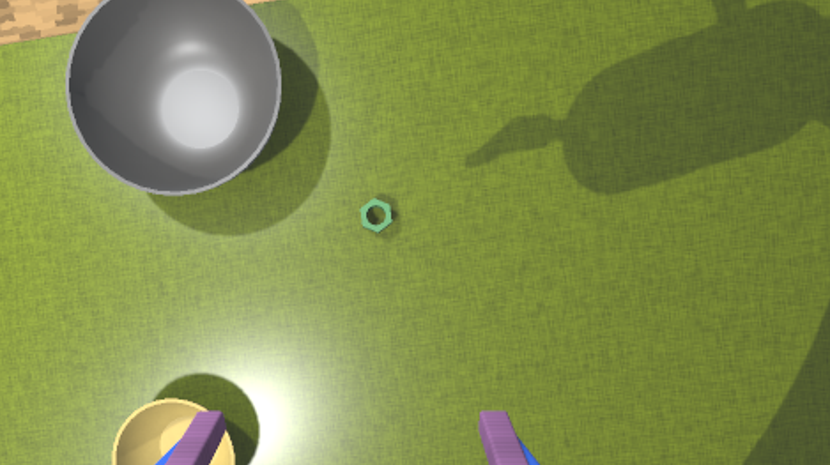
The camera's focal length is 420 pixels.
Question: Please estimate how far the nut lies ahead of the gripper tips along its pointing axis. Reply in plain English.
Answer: It's 26.1 centimetres.

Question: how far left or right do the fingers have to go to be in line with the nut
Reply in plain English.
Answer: About 0.7 centimetres to the right, I think.

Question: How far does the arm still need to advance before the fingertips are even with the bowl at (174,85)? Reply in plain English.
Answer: 30.9 centimetres forward.

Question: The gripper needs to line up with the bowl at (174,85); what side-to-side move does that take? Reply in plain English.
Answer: Something like 17.6 centimetres to the left.

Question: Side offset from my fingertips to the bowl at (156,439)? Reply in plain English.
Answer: Something like 19.4 centimetres to the left.

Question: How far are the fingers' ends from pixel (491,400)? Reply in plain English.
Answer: Around 28.4 centimetres to pixel (491,400).

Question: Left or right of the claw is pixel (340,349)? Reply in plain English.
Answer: I'd say left.

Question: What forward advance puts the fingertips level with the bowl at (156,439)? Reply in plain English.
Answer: Around 19.8 centimetres to go.

